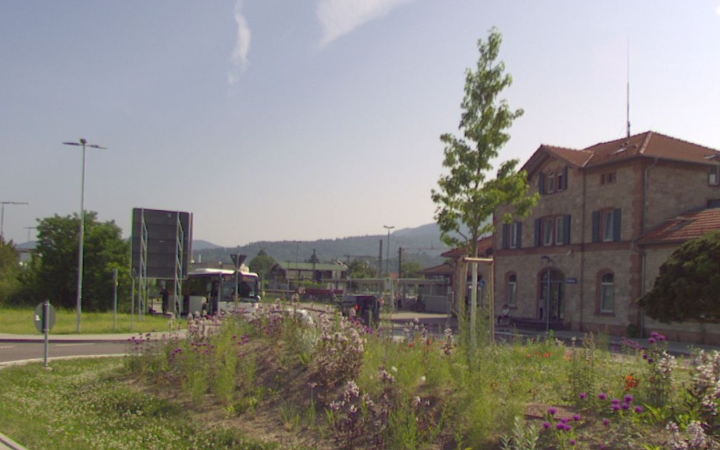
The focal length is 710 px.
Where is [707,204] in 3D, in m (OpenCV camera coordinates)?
(17.69, -0.99, 36.03)

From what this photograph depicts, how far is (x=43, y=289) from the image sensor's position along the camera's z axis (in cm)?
5060

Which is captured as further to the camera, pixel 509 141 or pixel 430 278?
pixel 430 278

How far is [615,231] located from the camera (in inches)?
1406

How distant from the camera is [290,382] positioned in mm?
8650

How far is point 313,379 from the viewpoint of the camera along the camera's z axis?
8416 mm

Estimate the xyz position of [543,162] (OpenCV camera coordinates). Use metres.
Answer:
(10.72, -3.49, 41.72)

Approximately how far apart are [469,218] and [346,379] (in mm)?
7304

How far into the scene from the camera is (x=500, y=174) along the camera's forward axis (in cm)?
1465

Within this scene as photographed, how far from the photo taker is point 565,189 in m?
39.8

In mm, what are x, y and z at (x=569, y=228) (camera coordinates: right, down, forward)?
(11567, 187, 39186)

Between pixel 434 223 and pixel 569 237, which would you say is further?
pixel 569 237

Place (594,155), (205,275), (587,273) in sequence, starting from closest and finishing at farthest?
(587,273)
(594,155)
(205,275)

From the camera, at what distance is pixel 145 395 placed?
9798 millimetres

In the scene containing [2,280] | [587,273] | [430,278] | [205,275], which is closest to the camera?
[587,273]

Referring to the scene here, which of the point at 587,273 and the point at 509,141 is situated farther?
the point at 587,273

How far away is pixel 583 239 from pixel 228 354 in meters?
31.2

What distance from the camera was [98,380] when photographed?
12867mm

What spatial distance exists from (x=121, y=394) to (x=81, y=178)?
23162 mm

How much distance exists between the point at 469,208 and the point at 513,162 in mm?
1616

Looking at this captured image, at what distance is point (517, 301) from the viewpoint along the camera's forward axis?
43.9 meters

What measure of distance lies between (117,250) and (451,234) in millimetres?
39532

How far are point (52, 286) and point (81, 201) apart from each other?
74.7ft
